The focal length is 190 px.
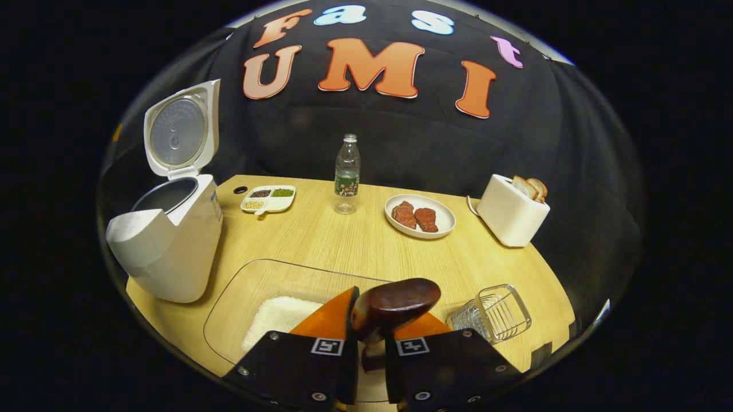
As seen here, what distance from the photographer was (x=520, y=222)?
1.188ft

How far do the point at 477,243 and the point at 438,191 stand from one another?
425 millimetres

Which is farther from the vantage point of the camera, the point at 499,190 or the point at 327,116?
the point at 327,116

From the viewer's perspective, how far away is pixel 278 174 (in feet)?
2.632

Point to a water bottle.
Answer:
(347, 175)

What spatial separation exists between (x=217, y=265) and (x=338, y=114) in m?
0.689

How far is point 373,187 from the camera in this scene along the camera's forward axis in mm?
700

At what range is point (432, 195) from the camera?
0.683m

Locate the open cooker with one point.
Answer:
(165, 246)

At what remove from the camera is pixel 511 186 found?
16.02 inches

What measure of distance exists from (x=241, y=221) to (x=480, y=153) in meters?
0.957

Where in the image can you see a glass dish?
[229, 309]

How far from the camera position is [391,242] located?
0.428m

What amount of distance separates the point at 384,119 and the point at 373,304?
0.713 metres

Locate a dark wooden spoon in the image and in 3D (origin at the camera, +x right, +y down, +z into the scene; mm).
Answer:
[395,303], at (11, 44, 66)

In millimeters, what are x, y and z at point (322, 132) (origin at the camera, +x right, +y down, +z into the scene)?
(-185, -359, 668)

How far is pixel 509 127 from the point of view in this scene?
0.571m

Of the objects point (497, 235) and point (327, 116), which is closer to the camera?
point (497, 235)

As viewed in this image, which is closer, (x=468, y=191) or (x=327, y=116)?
(x=327, y=116)

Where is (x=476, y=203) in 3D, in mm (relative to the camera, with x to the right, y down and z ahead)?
(442, -29, 655)

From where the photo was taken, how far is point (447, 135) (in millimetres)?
644

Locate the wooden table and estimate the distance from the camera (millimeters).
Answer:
(355,246), 408 millimeters

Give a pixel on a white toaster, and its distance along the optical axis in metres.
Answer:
(509, 212), 0.402 metres
